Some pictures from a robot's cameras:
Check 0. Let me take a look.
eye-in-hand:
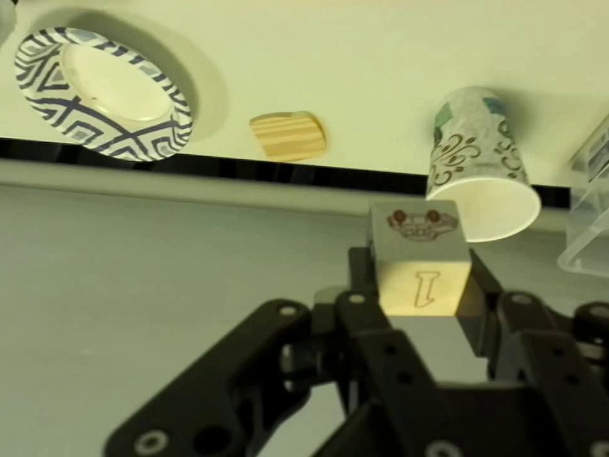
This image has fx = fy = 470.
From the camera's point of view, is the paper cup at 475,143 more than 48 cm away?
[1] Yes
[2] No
2
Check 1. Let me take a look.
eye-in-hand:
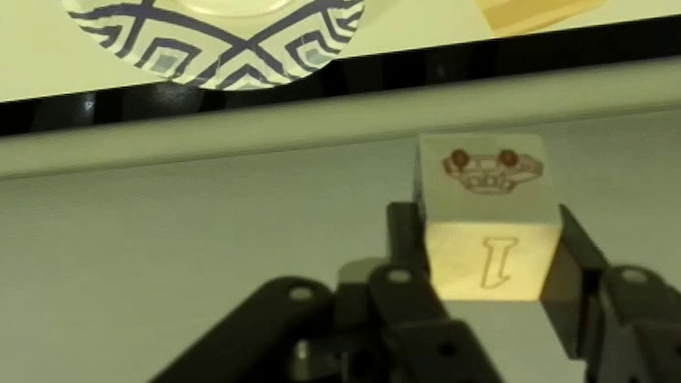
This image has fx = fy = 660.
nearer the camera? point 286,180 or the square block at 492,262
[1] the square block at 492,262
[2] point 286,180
1
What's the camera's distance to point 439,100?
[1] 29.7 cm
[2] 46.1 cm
2
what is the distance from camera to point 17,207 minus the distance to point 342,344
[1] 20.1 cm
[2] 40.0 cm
2
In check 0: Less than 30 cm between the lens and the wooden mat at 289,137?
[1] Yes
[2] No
2
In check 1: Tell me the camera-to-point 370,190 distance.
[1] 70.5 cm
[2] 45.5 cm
2
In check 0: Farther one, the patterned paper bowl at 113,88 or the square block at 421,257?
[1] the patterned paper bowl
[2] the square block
1
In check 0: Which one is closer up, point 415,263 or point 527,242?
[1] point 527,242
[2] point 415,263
2
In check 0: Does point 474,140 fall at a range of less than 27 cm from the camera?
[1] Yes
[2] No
2
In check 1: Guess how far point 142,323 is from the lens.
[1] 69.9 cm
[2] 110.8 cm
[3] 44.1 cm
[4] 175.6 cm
3
